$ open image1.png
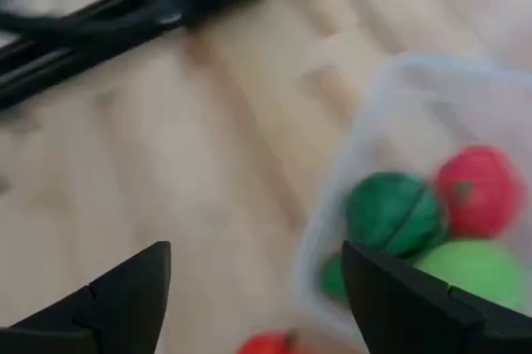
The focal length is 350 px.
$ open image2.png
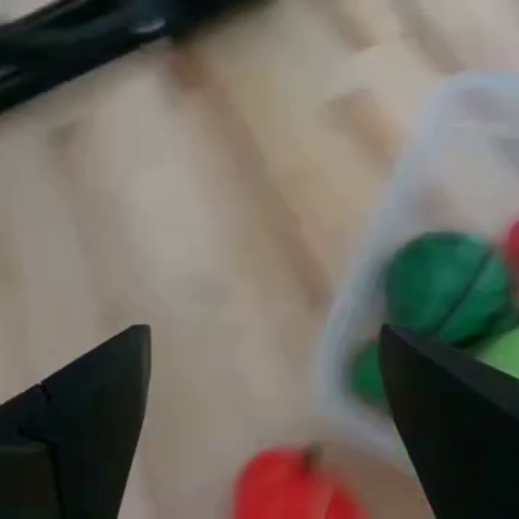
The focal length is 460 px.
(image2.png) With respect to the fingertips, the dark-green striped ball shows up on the right side of the frame.
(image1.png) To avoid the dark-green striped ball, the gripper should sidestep left.
